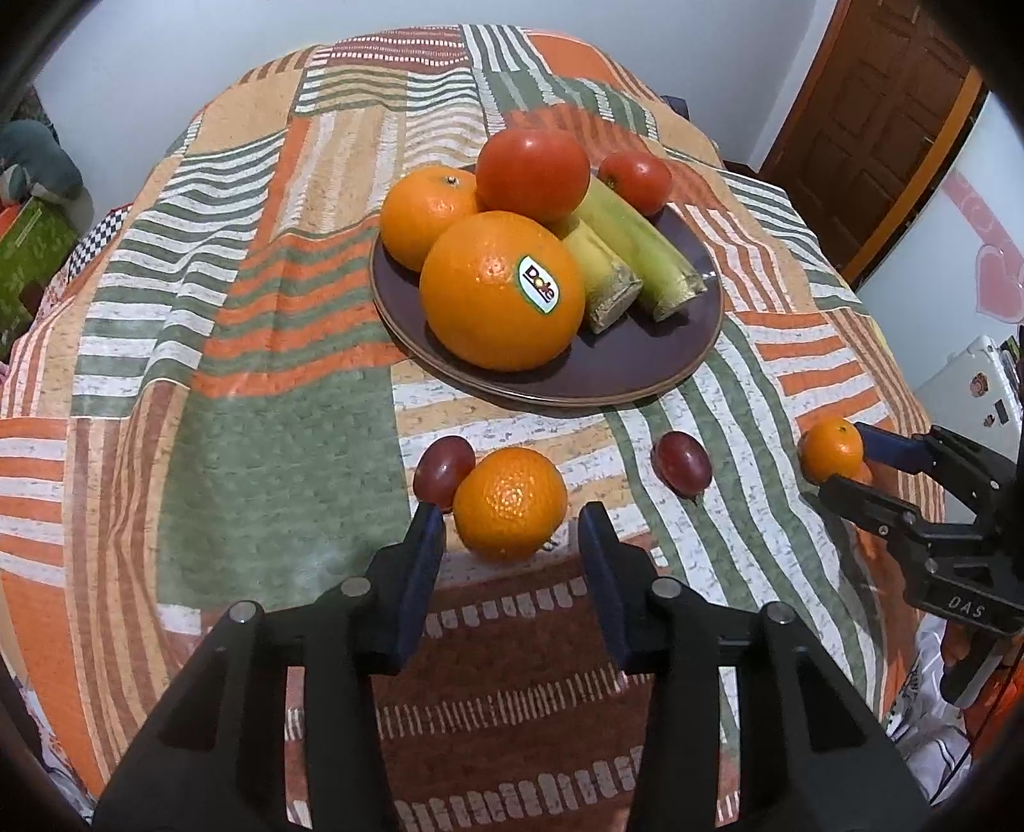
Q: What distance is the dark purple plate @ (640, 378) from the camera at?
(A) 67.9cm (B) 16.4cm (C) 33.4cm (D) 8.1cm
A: B
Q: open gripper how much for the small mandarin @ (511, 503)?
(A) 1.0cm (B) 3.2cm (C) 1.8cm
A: B
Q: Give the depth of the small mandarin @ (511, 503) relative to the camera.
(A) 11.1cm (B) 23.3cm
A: A
